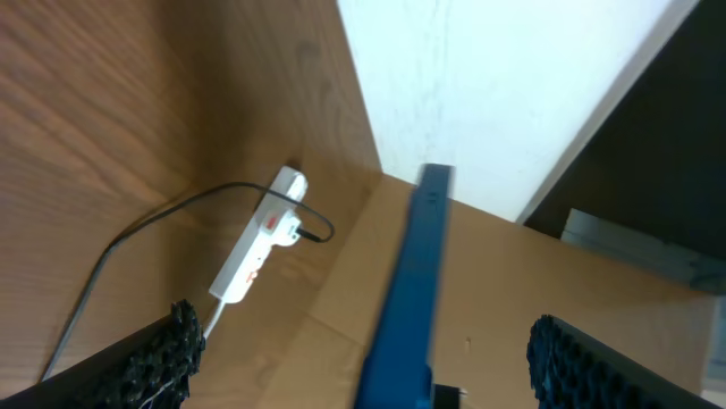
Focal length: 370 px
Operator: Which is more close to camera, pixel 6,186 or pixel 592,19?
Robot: pixel 6,186
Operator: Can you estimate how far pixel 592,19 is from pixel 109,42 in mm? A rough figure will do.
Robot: 419 millimeters
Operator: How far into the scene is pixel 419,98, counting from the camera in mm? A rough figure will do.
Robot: 611 millimeters
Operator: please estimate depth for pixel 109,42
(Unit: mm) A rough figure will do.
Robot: 259 millimeters
